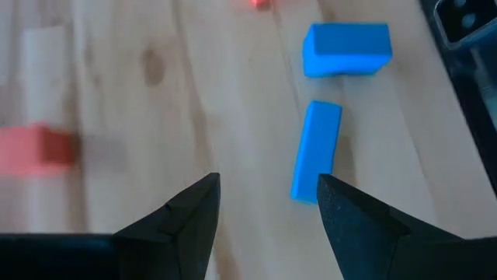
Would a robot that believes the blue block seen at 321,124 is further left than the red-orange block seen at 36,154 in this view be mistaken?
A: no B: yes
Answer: B
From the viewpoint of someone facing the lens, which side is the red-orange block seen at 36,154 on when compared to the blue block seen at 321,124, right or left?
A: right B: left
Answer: A
